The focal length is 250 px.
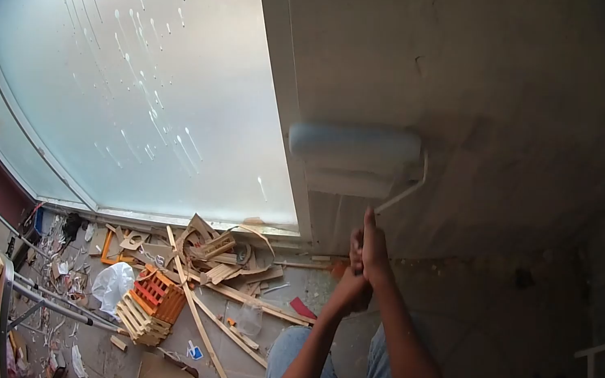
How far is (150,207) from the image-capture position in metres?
0.973

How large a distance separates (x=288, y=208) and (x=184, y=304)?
0.589 m

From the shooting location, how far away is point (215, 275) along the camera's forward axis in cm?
87.1

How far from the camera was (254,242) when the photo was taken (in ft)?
3.057

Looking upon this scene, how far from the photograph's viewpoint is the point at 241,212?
0.917 meters

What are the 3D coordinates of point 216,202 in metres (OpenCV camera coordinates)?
(-0.317, 0.048, 0.879)

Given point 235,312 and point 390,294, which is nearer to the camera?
point 390,294

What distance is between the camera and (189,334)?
0.781 m

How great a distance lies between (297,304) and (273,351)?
33.0cm

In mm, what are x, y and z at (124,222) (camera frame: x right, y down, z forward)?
(-949, 168, 1063)

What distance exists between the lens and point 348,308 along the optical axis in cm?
40.8

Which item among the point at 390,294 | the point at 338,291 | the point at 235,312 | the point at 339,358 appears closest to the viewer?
the point at 390,294

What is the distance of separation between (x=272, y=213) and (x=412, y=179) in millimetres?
518

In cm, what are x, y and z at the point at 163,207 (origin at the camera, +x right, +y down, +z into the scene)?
(-61.7, 7.9, 97.7)

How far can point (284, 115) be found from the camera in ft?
1.519

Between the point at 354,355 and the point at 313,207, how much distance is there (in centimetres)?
57.1

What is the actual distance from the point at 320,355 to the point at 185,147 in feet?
2.011

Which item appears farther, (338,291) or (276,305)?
(276,305)

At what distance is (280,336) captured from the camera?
0.553m

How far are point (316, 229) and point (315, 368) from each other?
0.479 metres

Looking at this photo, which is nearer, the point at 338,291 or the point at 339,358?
the point at 338,291

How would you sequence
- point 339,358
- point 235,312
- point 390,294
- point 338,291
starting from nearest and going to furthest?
point 390,294
point 338,291
point 339,358
point 235,312

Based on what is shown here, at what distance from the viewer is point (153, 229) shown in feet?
3.291
